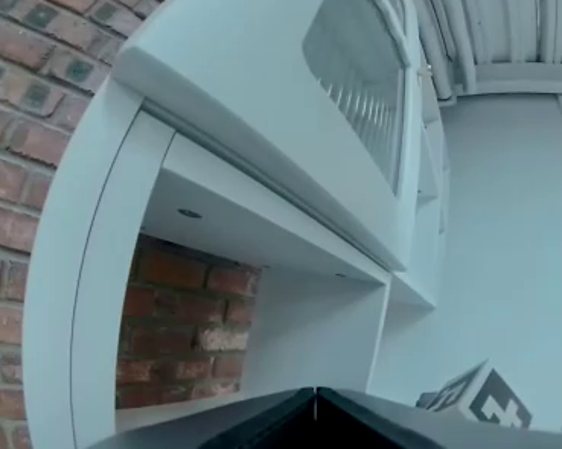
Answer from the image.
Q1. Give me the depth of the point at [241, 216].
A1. 4.7in

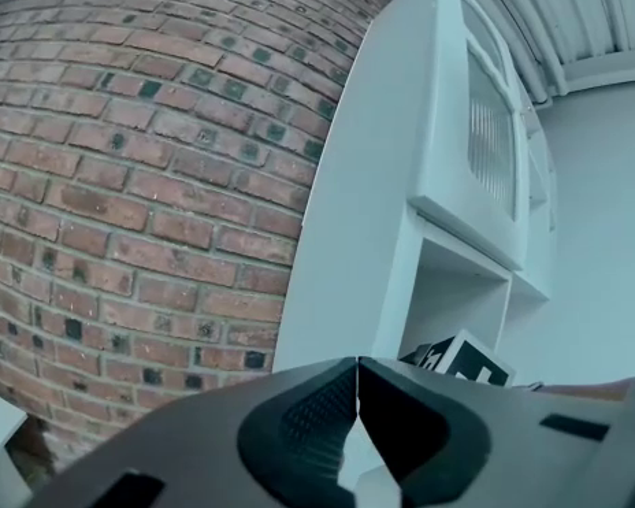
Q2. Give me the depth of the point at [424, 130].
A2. 5.4in

